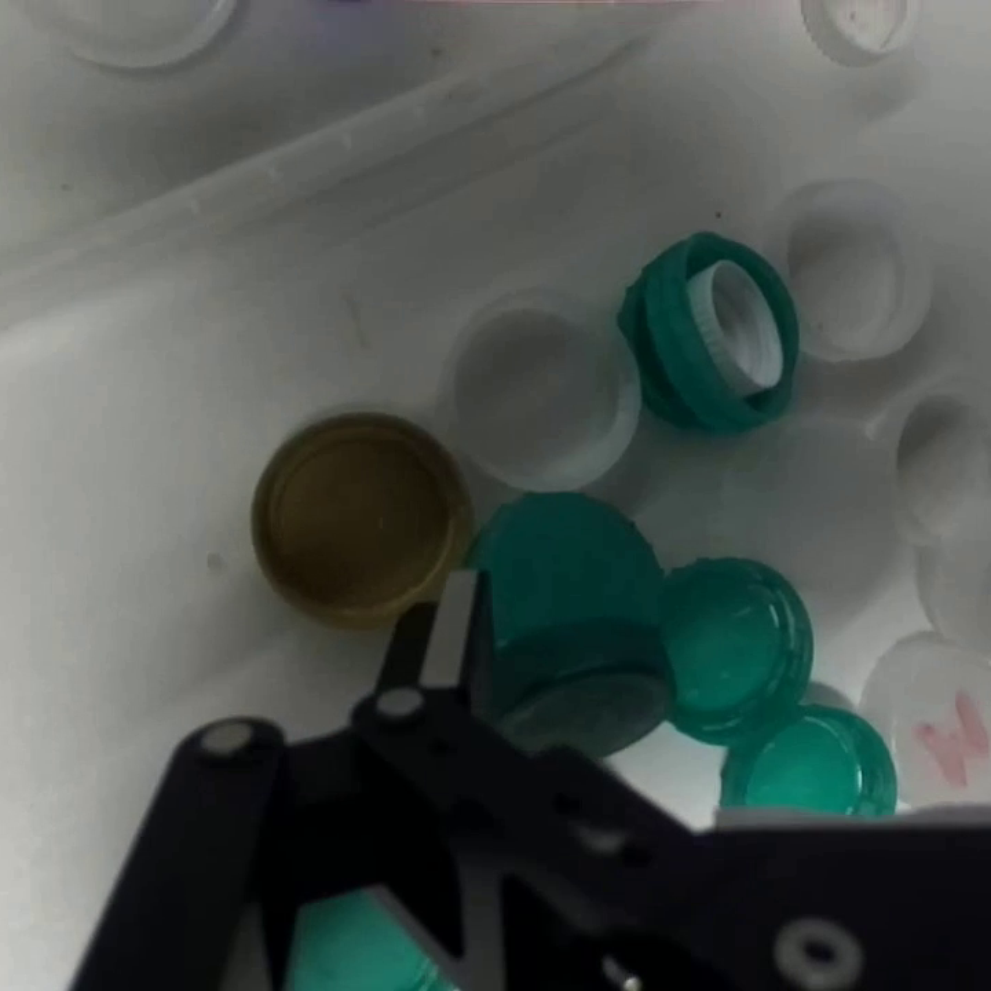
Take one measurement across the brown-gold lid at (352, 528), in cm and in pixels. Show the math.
Actual size ≈ 4.1 cm
Edges: (298, 608), (420, 429)
Size in the image = √((420 - 298)² + (608 - 429)²) = 217 px
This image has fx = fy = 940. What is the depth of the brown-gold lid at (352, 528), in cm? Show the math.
Distance from the camera = focal length × actual size / size in the image = 940 × 4.1 / 217 = 17.8 cm
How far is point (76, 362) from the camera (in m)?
0.168
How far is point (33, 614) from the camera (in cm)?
16.6
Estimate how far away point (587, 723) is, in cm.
17.1
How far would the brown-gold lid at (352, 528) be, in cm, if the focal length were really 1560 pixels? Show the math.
Distance from the camera = focal length × actual size / size in the image = 1560 × 4.1 / 217 = 29.5 cm
